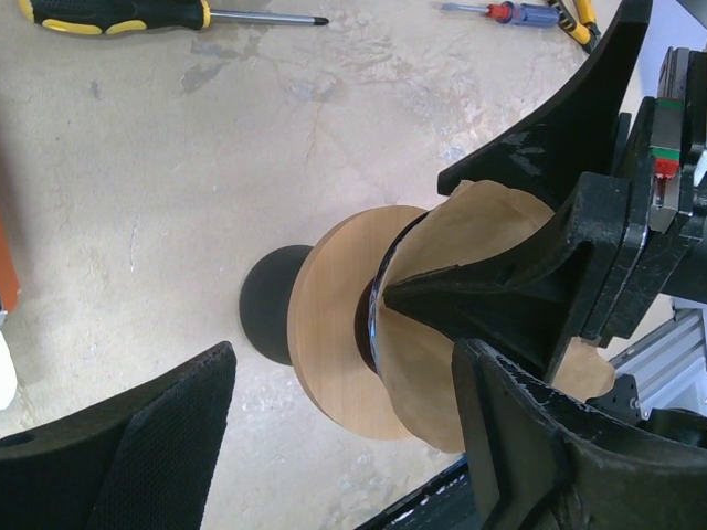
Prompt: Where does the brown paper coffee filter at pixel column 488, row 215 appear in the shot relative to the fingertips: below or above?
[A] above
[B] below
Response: A

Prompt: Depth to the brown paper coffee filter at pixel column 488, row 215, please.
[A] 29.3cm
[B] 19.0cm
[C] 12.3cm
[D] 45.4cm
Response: B

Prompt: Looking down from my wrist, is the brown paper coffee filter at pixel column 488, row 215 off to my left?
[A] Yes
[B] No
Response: B

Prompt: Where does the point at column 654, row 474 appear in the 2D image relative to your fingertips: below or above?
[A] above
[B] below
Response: B

